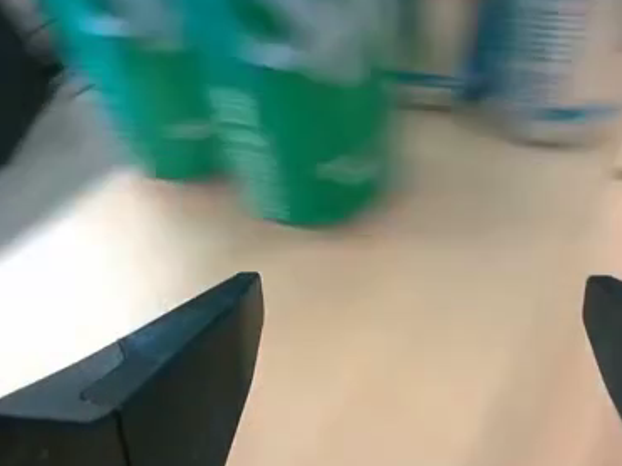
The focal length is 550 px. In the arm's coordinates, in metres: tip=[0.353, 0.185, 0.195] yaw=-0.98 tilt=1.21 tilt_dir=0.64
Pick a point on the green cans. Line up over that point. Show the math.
Green cans: pixel (312, 81)
Spot straight below the gripper: (438, 425)
Gap right in the picture ≈ -0.029 m
Gap up in the picture ≈ 0.081 m
Picture right, in the arm's axes = (cos(yaw), sin(yaw)) = (cos(-0.98), sin(-0.98)) = (0.557, -0.830)
Picture up, in the arm's axes = (-sin(yaw), cos(yaw)) = (0.830, 0.557)
Move = gap right × picture right + gap up × picture up = -0.029 × (0.557, -0.830) + 0.081 × (0.830, 0.557) = (0.051, 0.069) m
Target = tip + move = (0.353, 0.185) + (0.051, 0.069) = (0.404, 0.254) m
Length of the move = √(0.051² + 0.069²) = 0.086 m
Already lined up (within 0.02 m)? 0.086 ≥ 0.02, so no
